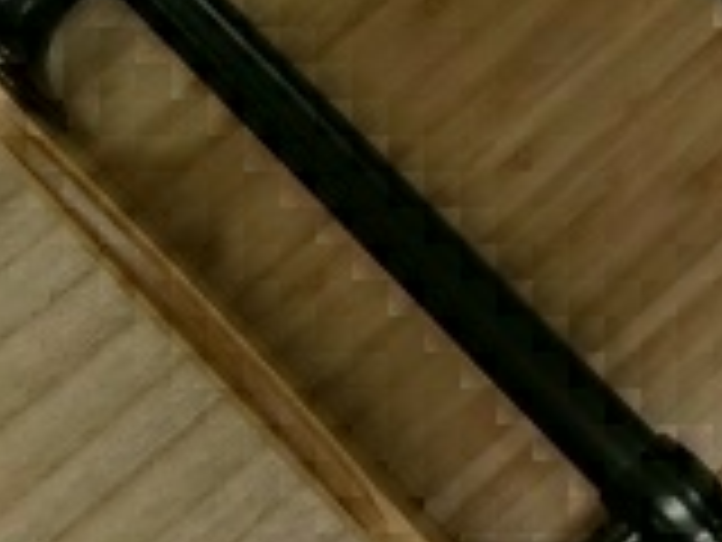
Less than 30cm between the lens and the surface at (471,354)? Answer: No.
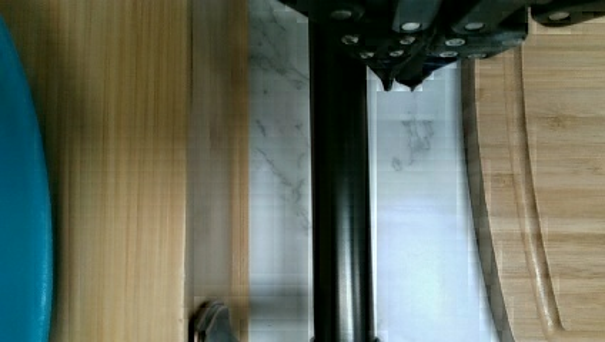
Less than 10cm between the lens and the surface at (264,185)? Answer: No.
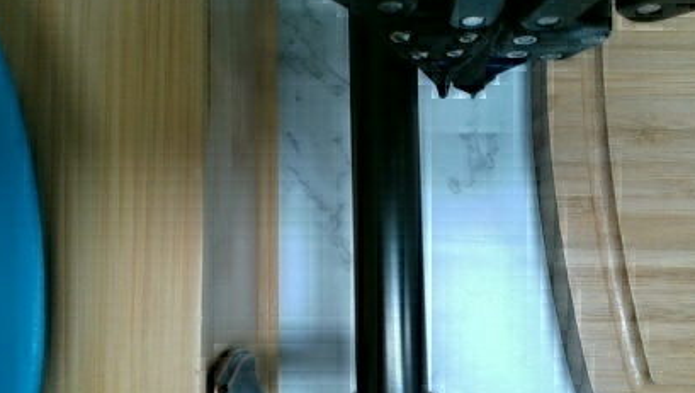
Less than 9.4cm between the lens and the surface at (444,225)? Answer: No.
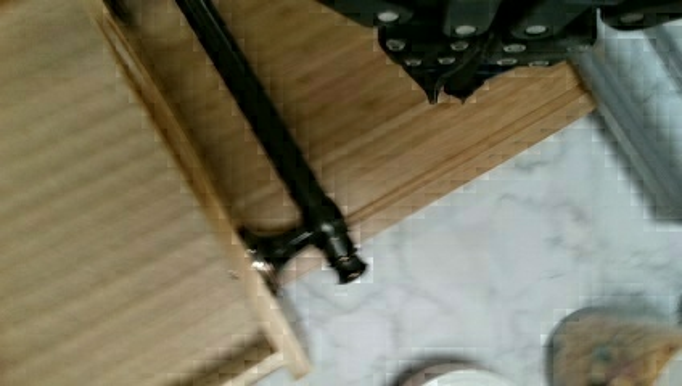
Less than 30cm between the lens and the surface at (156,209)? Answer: No.
